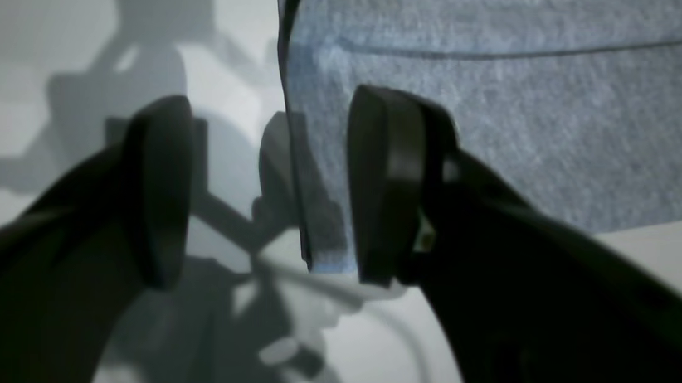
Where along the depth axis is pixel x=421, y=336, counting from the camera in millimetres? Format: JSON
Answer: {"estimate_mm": 205}
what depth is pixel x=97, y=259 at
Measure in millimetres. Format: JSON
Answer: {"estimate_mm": 74}
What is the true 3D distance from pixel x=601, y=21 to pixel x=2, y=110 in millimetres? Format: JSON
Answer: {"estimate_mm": 260}
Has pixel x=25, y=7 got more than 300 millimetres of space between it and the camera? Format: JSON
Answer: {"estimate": false}
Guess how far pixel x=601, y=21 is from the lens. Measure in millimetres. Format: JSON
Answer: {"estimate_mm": 203}
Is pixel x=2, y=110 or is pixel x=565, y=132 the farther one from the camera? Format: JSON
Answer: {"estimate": "pixel x=565, y=132"}
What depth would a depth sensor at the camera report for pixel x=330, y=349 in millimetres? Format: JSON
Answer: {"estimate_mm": 200}
